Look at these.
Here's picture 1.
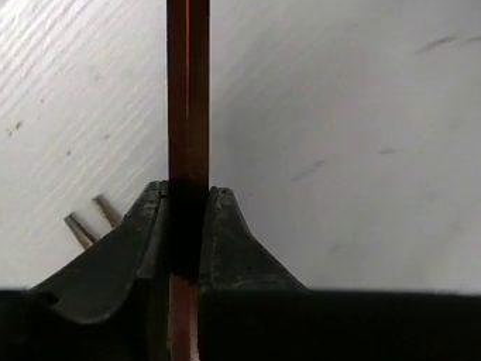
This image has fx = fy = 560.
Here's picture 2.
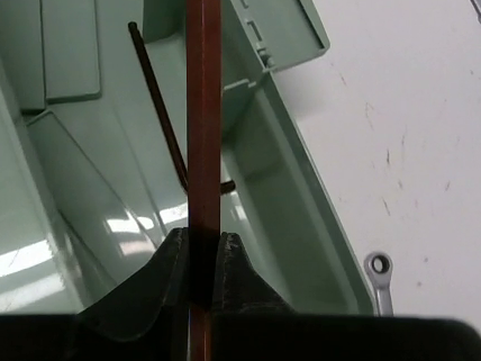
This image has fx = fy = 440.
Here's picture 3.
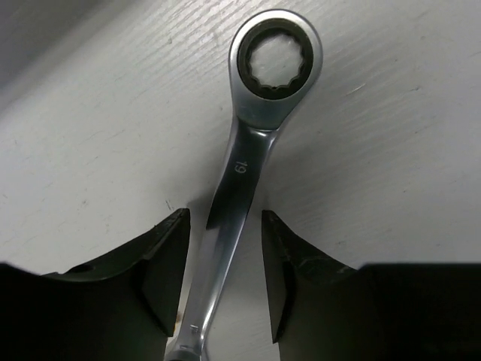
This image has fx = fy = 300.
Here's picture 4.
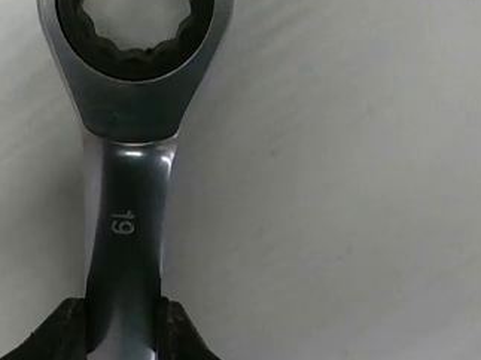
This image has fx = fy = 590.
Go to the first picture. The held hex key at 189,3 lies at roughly 11.8 centimeters from the camera.
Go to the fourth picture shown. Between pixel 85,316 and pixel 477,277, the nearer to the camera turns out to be pixel 85,316.
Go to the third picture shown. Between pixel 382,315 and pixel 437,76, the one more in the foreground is pixel 382,315.
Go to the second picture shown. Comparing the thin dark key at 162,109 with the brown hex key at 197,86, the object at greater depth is the thin dark key.
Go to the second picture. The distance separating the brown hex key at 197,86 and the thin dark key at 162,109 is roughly 24.0 centimeters.
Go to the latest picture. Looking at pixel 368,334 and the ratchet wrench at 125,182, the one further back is pixel 368,334.
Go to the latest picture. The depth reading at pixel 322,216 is 15.7 centimeters.
